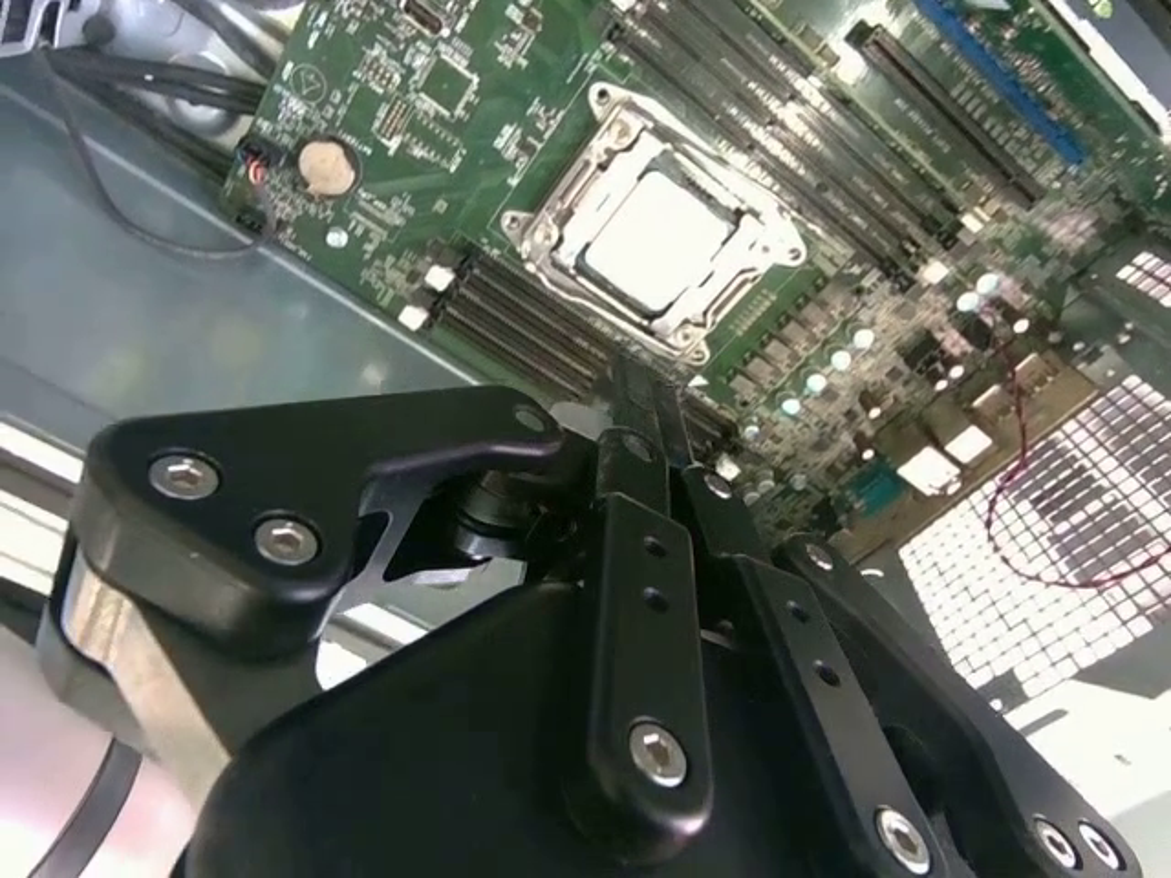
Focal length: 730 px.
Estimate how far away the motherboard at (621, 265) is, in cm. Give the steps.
Actual span ≈ 31.2 cm
Endpoints: (310, 265), (1091, 265)
Apparent span = 1091 − 310 = 781 px
Depth = focal length × actual span / apparent span = 730 × 31.2 / 781 = 29.2 cm
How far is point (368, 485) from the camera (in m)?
0.085
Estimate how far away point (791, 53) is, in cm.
24.4
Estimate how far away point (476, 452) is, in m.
0.100
